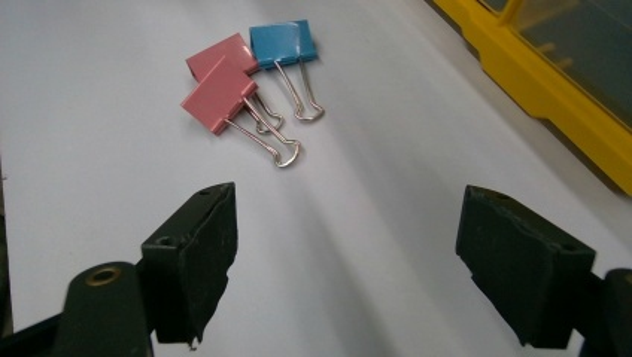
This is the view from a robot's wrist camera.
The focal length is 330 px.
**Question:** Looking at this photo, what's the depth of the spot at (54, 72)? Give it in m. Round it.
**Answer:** 0.24 metres

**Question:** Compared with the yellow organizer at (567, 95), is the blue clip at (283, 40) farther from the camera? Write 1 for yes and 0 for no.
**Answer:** 1

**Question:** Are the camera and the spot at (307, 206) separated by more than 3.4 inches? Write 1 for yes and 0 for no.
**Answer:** 1

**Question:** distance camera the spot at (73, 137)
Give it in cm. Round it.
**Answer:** 22 centimetres

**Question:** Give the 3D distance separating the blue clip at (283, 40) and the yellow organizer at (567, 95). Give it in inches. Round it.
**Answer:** 7 inches

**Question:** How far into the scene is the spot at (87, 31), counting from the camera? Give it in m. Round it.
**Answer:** 0.26 metres

